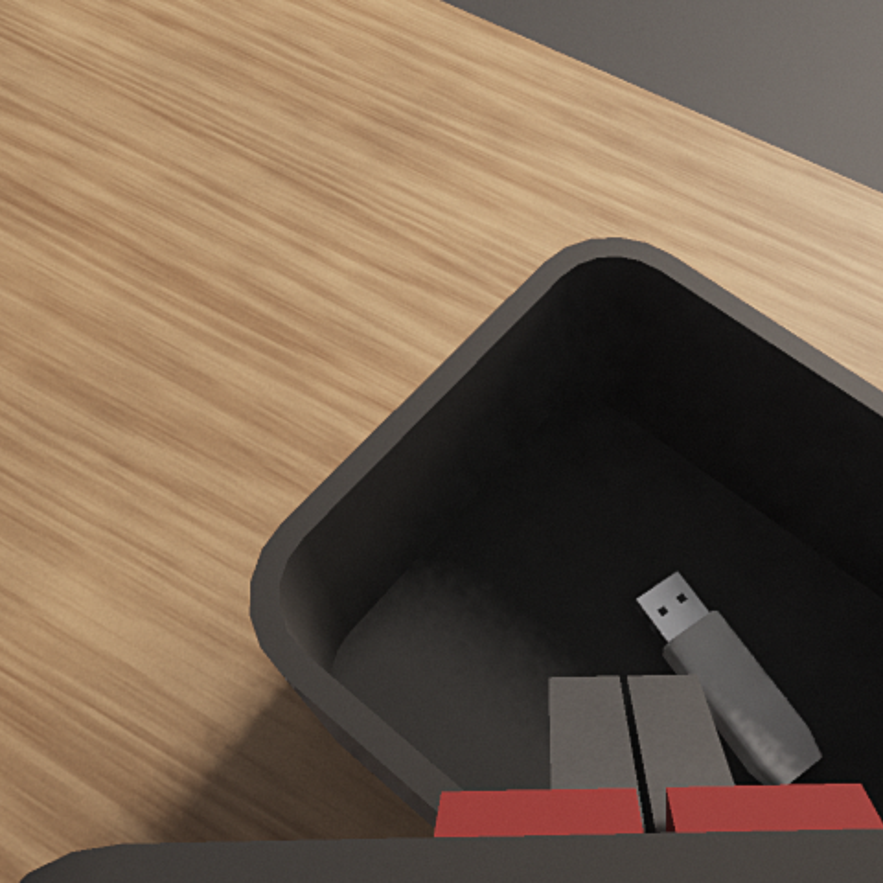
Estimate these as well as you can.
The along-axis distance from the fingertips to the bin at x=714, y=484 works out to 4 inches.
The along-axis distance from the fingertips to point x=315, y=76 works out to 7 inches.
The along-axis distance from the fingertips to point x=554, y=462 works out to 4 inches.
